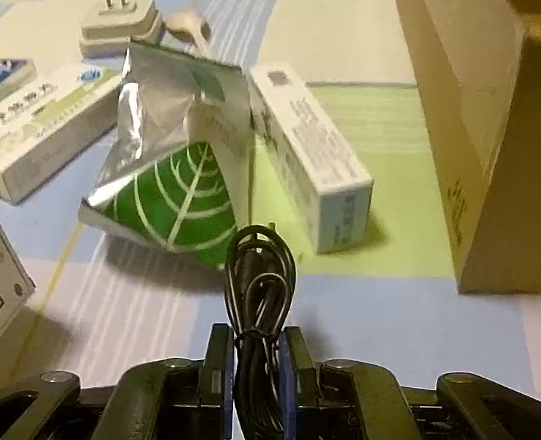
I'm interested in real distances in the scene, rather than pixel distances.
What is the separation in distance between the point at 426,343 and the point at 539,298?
63 mm

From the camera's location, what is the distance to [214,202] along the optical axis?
25.3 centimetres

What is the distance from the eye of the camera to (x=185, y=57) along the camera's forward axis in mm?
347

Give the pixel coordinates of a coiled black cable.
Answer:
(260,325)

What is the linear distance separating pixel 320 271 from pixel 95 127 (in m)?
0.178

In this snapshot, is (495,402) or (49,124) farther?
(49,124)

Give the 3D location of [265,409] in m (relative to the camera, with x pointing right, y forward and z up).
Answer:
(-0.001, 0.126, -0.045)

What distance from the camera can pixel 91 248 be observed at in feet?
0.886

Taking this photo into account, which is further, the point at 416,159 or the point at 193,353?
the point at 416,159

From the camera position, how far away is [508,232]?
0.211 m

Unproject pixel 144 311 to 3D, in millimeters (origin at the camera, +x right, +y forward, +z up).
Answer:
(-57, 241, -41)

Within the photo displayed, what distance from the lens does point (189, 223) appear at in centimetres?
24.5

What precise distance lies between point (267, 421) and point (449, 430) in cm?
5.4

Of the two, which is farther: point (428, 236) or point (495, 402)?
point (428, 236)

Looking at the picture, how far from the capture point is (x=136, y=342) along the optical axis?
0.751 feet

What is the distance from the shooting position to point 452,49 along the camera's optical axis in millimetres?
250

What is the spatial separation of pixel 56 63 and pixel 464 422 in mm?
429

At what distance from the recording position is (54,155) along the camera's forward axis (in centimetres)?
31.2
